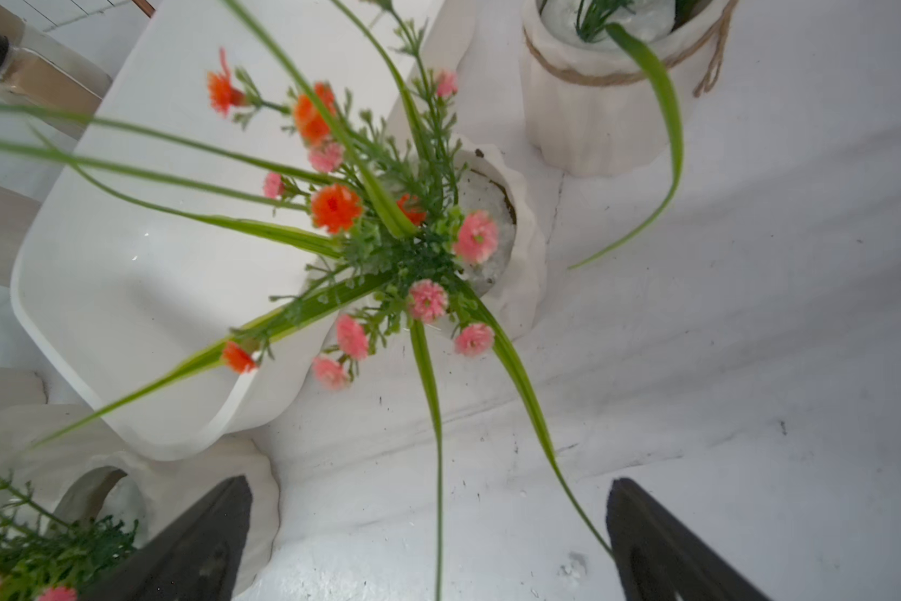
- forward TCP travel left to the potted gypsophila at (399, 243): 3.0 centimetres
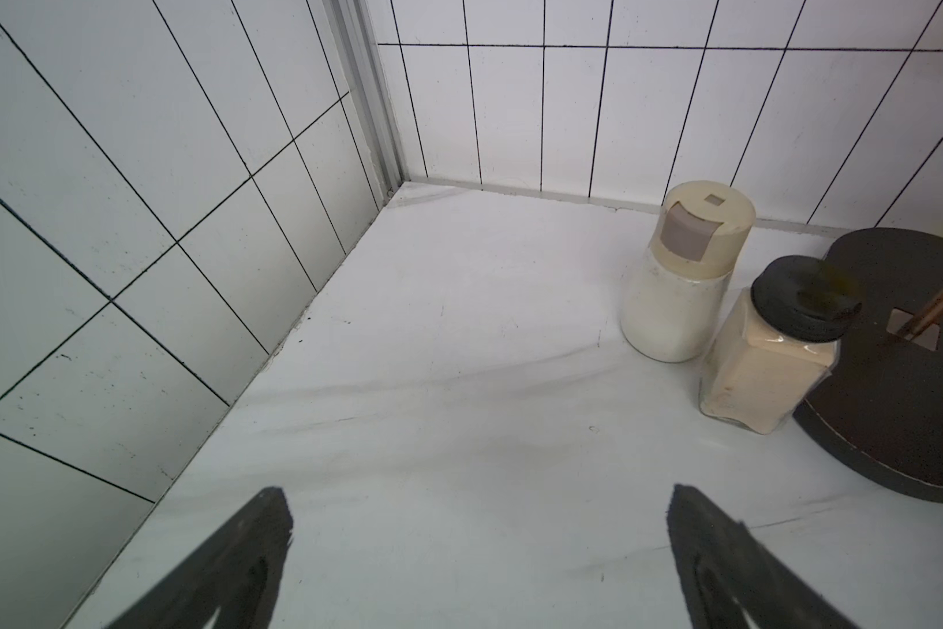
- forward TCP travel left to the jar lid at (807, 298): 9.7 centimetres
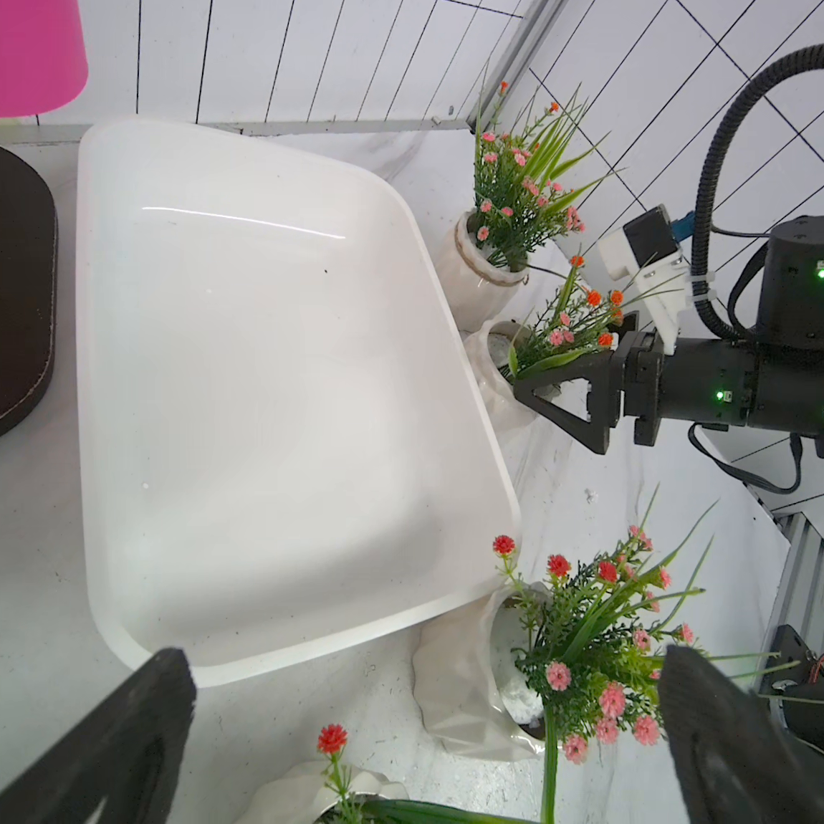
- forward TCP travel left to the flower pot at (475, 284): 38.8 centimetres
